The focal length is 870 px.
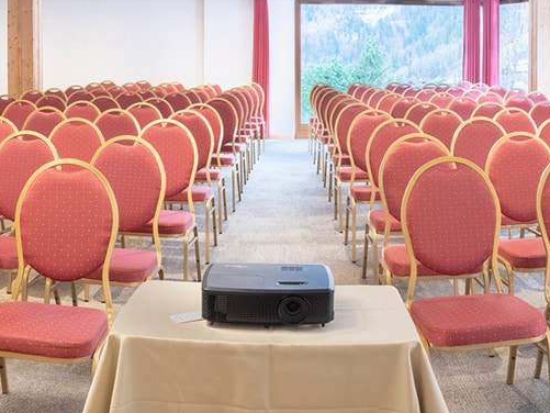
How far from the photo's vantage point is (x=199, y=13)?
19.6m

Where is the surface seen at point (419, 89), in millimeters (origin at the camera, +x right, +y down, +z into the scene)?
(2322, -1876, 13932)

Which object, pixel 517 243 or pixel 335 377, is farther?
pixel 517 243

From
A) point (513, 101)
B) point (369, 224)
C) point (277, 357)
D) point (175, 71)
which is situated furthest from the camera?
point (175, 71)

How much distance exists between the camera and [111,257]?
4.07 meters

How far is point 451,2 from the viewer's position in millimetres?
19565

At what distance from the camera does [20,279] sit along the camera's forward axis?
3.81m

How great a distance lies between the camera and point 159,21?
19747mm

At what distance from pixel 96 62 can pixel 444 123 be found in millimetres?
14353

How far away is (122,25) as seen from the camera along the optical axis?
19.9 m

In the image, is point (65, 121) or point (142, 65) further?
point (142, 65)

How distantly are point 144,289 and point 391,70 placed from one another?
17809 mm

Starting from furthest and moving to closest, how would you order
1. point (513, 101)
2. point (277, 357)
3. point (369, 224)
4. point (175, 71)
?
point (175, 71)
point (513, 101)
point (369, 224)
point (277, 357)

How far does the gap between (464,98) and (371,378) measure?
334 inches

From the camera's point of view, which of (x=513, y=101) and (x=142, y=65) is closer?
(x=513, y=101)

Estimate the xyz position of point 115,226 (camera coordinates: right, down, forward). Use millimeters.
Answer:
(-703, 90, 3817)

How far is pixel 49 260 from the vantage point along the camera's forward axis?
380 centimetres

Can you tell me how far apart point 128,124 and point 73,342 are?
4.45m

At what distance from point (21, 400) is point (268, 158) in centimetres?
1089

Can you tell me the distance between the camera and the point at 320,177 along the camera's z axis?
11801 mm

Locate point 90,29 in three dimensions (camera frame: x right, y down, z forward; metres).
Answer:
(-4.31, -4.15, 20.12)

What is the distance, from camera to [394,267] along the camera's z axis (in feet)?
14.2

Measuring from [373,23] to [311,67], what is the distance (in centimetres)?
173
